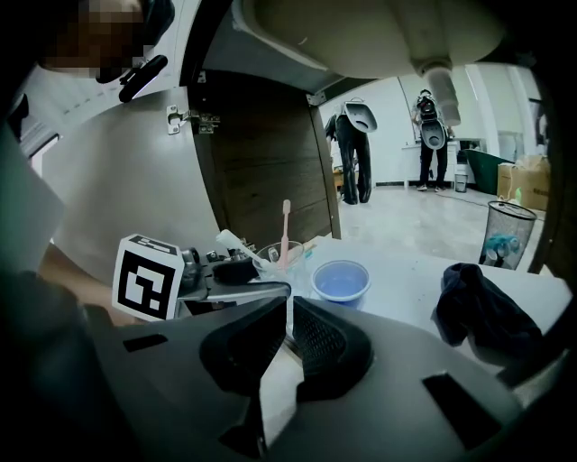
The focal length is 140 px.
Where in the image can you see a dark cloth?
(481, 307)

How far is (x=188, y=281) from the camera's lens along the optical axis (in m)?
0.115

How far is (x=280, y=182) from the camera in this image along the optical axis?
0.348 m

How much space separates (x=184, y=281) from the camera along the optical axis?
0.368ft

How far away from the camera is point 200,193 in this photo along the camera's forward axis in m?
0.210

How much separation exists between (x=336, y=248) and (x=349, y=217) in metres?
1.030

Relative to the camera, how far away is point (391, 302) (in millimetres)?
165

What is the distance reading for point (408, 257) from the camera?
0.774 feet

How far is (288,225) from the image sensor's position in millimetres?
380

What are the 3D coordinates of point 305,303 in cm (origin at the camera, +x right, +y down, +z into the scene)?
(1.1, 5.5, 9.4)

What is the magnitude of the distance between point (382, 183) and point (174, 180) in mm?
3658

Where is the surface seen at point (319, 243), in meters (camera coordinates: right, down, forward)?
(0.088, 0.040, 0.399)

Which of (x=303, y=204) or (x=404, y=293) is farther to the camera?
(x=303, y=204)

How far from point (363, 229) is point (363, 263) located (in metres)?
0.774

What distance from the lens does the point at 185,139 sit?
0.580 ft

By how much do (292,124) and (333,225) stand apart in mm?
380

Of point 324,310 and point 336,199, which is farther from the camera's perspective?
point 336,199

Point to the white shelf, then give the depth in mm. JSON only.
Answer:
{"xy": [406, 280], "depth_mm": 190}

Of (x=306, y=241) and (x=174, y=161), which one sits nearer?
(x=174, y=161)
